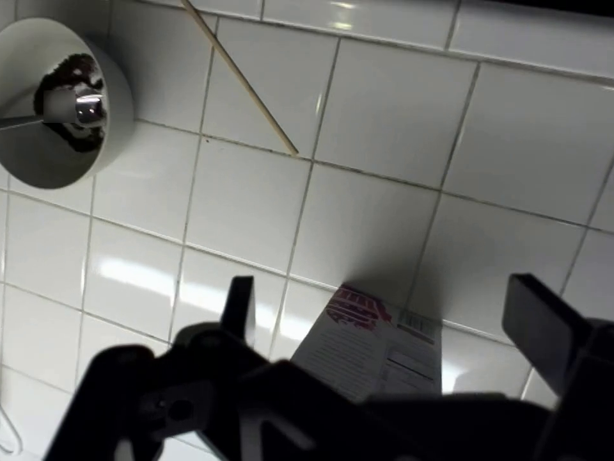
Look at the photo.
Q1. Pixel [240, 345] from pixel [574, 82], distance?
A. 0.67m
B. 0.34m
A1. B

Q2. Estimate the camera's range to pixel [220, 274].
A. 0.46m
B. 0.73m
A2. A

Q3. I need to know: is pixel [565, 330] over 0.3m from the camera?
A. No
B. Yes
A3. A

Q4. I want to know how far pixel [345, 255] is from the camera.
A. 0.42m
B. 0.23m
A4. A

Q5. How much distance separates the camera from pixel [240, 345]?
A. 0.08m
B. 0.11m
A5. B

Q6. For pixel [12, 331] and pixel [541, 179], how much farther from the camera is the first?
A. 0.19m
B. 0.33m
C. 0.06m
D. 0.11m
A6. A

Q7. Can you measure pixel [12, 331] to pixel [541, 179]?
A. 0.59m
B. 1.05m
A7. A

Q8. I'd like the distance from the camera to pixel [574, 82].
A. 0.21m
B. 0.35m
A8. B

